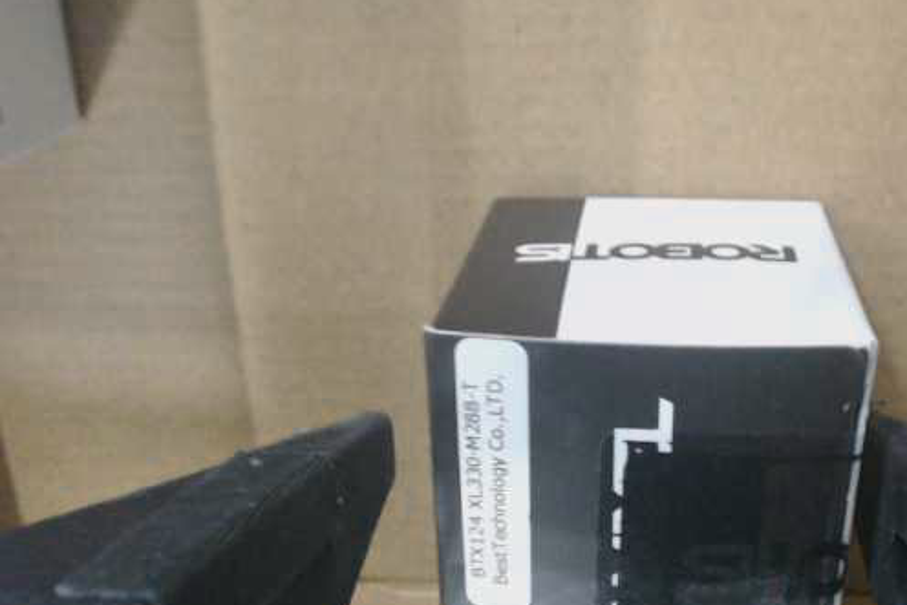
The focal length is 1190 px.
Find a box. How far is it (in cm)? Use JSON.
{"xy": [651, 362], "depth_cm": 12.5}
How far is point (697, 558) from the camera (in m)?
0.135
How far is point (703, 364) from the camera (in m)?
0.124
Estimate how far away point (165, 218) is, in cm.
17.9
